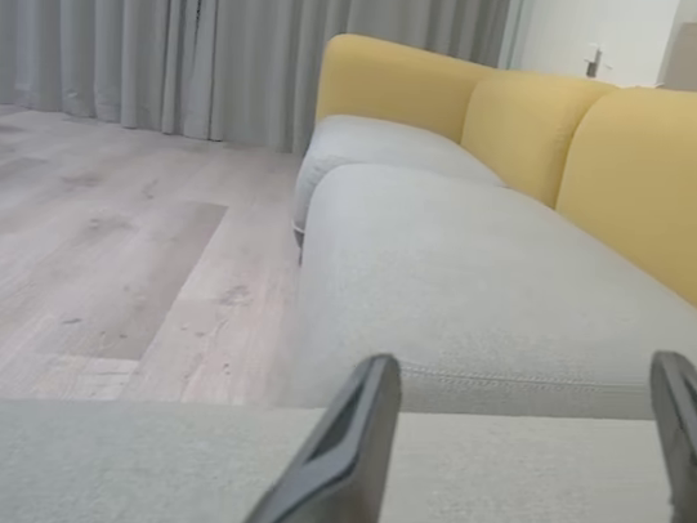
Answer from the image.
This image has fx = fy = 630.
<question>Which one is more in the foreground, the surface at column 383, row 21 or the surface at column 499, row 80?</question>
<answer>The surface at column 499, row 80</answer>
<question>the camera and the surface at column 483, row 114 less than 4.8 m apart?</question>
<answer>Yep</answer>
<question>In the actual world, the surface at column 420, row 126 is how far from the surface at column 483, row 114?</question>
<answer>Approx. 0.39 m</answer>
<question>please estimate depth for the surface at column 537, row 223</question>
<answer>Approx. 1.14 m</answer>
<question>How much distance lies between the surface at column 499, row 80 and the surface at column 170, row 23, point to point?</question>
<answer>Approx. 1.82 m</answer>
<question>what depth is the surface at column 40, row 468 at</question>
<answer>Approx. 0.32 m</answer>
